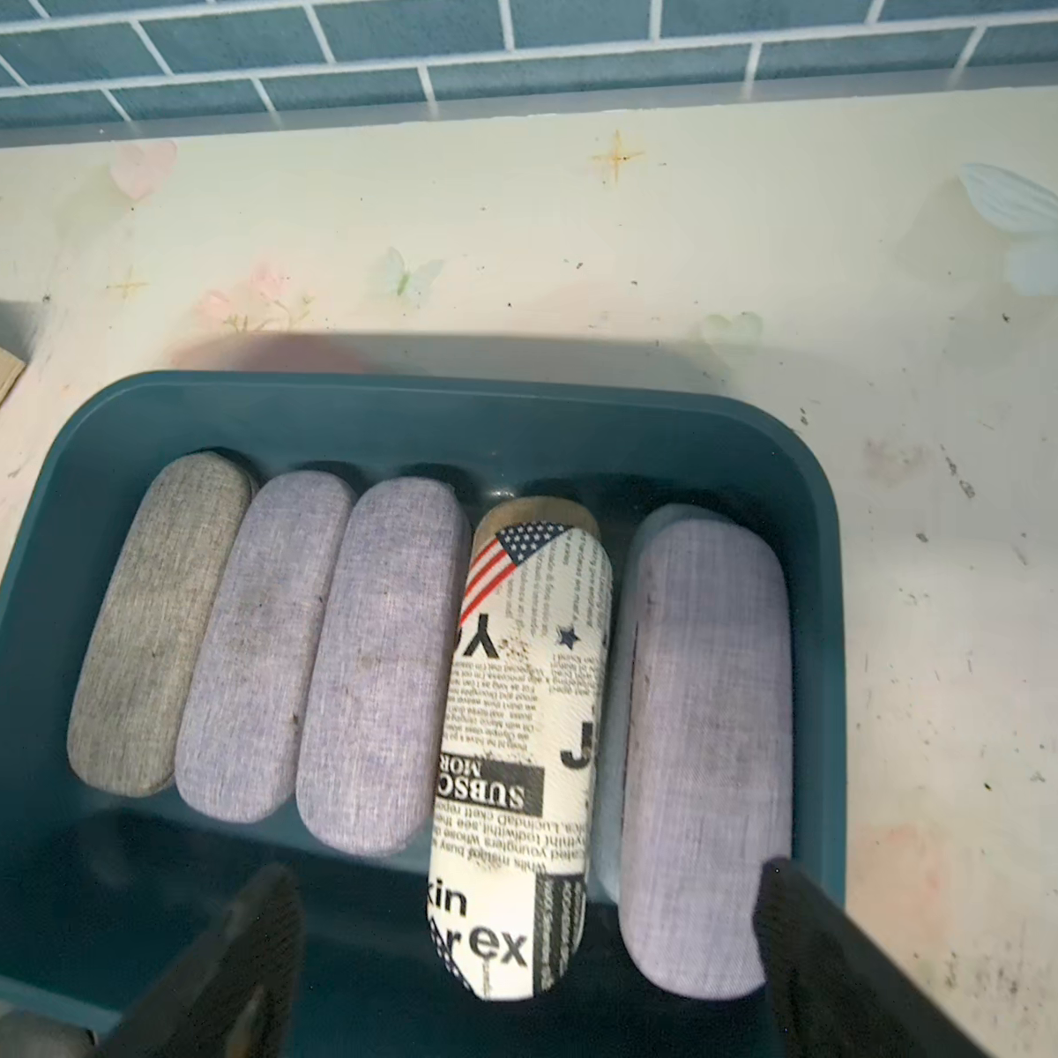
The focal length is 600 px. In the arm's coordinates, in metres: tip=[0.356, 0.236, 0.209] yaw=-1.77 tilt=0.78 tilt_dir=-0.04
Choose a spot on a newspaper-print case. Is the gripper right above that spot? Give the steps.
Newspaper-print case: at (522, 733)
Going straight down, the gripper lands at: (564, 808)
Offset right in the picture ~ -0.015 m
Offset up in the picture ~ 0.024 m
Picture right, in the arm's axes = (cos(yaw), sin(yaw)) = (cos(-1.77), sin(-1.77)) = (-0.198, -0.980)
Picture up, in the arm's axes = (-sin(yaw), cos(yaw)) = (0.980, -0.198)
Move = offset right * picture right + offset up * picture up = -0.015 * (-0.198, -0.980) + 0.024 * (0.980, -0.198) = (0.026, 0.010) m
Target = tip + move = (0.356, 0.236) + (0.026, 0.010) = (0.382, 0.246) m
Length of the move = sqrt(0.026**2 + 0.010**2) = 0.028 m
Lined up (within 0.02 m)? 0.028 >= 0.02, so no
